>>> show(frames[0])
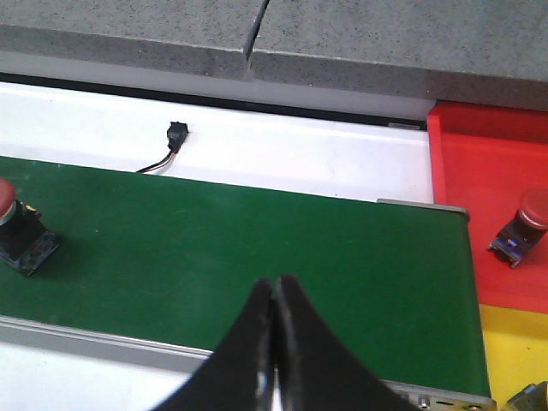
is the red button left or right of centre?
right
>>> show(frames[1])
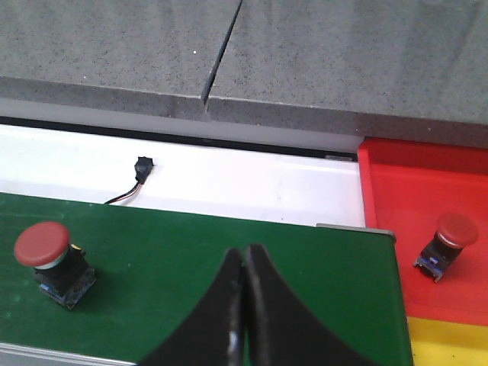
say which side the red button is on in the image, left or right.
left
